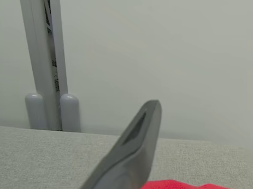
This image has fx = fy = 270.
- lens-to-point column 33, row 94 distance: 69.1 cm
- Euclidean point column 76, row 33–point column 198, row 24: 24.8 cm
- point column 186, row 98 observed depth: 64.0 cm
- real distance point column 248, row 68 to point column 186, row 98: 16.5 cm
- range to point column 198, row 24: 52.3 cm
- point column 248, row 68 range from camera: 55.9 cm
- lens-to-point column 225, row 121 distance: 66.0 cm
